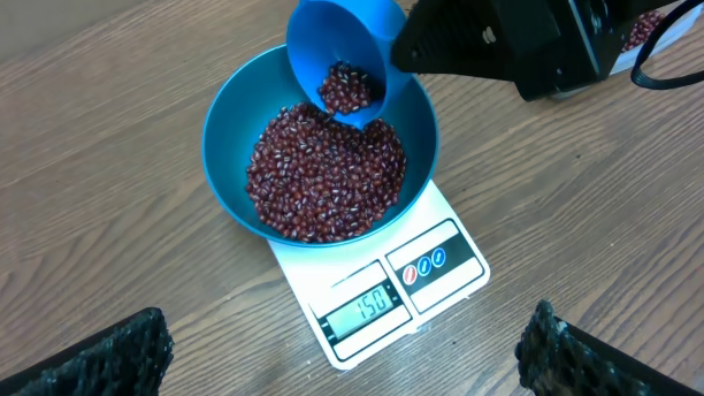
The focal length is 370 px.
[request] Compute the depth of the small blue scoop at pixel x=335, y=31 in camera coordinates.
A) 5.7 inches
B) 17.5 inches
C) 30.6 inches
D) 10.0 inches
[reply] D
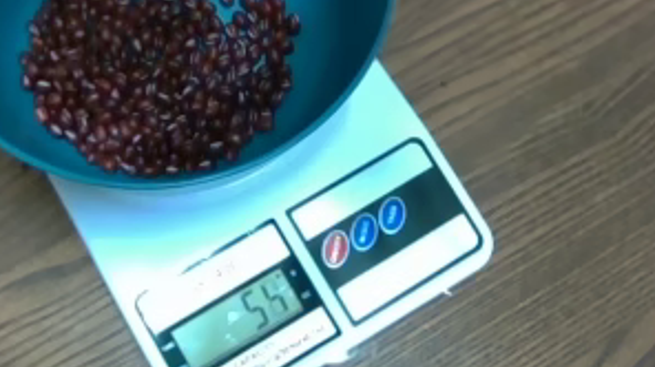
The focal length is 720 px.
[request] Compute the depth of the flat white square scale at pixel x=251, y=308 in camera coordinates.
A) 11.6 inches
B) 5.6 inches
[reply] A
